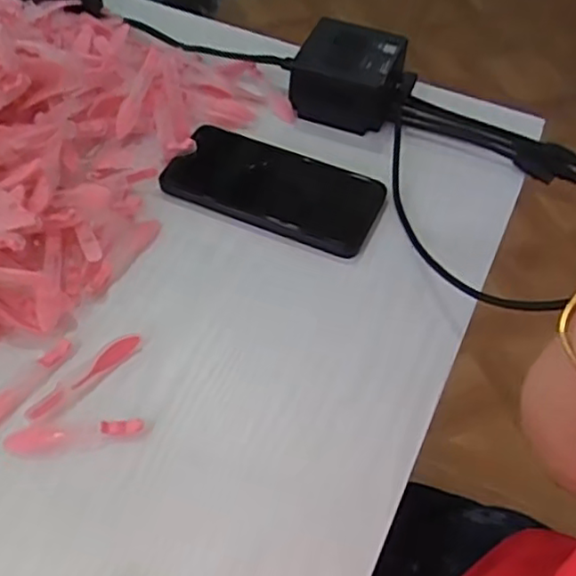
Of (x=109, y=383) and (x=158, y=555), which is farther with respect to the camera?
(x=109, y=383)

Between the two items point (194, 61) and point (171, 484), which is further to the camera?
point (194, 61)

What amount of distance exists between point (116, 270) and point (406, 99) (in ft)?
0.95

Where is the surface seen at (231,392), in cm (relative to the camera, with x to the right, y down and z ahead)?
(-3.4, 6.3, 38.8)

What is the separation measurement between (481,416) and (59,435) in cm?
99.6

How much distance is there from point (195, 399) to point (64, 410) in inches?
2.96

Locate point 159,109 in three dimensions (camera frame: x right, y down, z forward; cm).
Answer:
(-10.1, -13.9, 51.2)

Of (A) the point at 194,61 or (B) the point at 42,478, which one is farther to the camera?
(A) the point at 194,61

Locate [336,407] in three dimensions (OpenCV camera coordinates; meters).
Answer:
(0.029, 0.072, 0.390)

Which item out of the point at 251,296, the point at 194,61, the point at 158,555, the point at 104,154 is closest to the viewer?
the point at 158,555

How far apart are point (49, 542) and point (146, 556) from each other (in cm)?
5.1

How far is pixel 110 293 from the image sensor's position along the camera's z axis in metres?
0.43

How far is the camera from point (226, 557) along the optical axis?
0.32 m

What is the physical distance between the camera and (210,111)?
526 millimetres

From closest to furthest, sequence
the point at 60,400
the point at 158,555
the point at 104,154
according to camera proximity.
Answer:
the point at 158,555
the point at 60,400
the point at 104,154

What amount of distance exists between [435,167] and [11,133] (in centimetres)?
31.9

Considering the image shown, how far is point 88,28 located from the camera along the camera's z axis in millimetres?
553

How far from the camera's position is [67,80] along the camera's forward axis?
51.6 centimetres

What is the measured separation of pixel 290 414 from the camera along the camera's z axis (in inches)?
14.94

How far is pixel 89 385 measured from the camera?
15.04 inches

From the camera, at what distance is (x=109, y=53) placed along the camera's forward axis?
0.52m

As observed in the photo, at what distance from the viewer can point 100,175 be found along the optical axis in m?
0.49

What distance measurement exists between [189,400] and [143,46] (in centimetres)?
33.8
